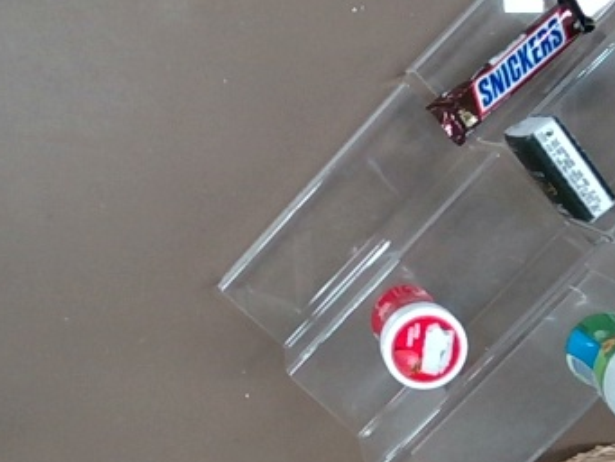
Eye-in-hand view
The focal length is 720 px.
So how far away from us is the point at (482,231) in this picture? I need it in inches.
23.2 inches

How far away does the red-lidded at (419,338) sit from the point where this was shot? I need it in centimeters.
40.6 centimeters

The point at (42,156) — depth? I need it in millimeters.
587 millimeters

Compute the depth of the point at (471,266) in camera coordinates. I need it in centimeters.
59.5 centimeters

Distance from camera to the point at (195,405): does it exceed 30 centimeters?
yes

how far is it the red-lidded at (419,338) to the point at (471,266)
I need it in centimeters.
20.5 centimeters

